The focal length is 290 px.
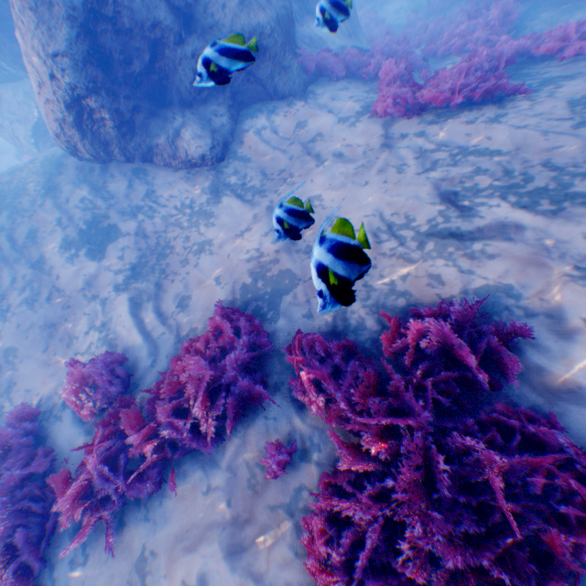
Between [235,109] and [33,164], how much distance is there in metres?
6.88

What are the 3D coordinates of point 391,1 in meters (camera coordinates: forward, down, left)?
(15.38, -15.30, -5.17)

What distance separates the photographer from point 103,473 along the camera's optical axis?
12.3 feet

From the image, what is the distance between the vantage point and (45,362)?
20.4ft

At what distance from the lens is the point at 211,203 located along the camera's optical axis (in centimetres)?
714

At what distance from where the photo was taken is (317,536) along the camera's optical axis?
2523 mm

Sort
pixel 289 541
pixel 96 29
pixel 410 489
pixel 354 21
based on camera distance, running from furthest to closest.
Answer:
pixel 354 21, pixel 96 29, pixel 289 541, pixel 410 489

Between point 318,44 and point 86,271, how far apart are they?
32.3 ft

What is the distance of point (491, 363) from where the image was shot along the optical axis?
3092mm

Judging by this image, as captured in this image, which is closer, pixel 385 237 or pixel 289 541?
pixel 289 541

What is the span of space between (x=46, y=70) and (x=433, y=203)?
8.21 metres

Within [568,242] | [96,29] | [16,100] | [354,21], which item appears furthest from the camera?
[16,100]

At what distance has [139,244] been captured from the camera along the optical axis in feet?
23.6

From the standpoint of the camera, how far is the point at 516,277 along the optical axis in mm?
3463

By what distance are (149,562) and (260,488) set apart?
1.54m

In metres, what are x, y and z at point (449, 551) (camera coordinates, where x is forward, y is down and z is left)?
(2.07, 1.83, -1.10)

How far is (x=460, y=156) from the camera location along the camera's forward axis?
4.90 meters

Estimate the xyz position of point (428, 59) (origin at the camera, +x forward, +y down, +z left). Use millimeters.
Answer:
(9383, -7492, -4325)

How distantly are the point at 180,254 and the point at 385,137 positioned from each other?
4.99m

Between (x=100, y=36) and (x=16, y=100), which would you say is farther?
(x=16, y=100)

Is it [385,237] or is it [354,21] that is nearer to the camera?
[385,237]

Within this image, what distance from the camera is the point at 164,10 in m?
6.49

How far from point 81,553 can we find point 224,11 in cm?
1043
